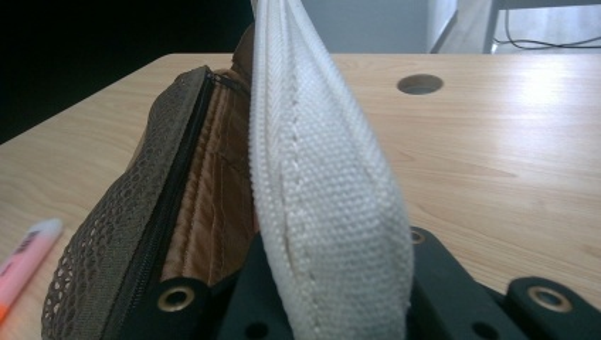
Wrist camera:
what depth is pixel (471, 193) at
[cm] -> 21.7cm.
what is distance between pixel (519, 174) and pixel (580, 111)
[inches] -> 4.0in.
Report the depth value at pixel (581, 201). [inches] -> 7.7in.
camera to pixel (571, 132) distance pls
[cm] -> 24.3cm.
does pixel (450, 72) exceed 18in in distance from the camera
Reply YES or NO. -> NO.
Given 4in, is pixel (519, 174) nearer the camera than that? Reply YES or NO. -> NO.
